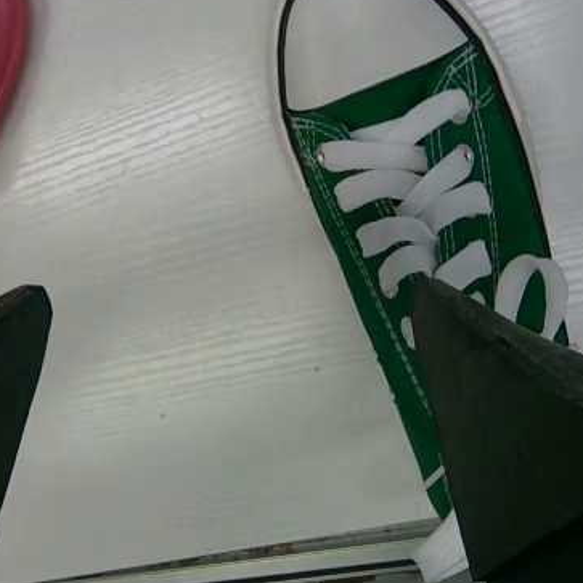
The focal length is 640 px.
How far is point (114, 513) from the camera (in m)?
0.335
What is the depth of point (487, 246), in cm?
22.7
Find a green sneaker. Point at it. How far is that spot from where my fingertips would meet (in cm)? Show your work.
Where the fingertips would meet: at (228, 295), depth ≈ 14.9 cm
Green sneaker: at (402, 119), depth ≈ 22.9 cm
Forward = object depth - fingertip depth = 22.9 - 14.9 = 8.0 cm
Right of the fingertips ≈ 6.0 cm
Down from the fingertips ≈ -5.3 cm
Distance = sqrt(forward^2 + right^2 + down^2) = sqrt(8.0^2 + 6.0^2 + (-5.3)^2) = 11.3 cm
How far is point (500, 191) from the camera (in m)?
0.232
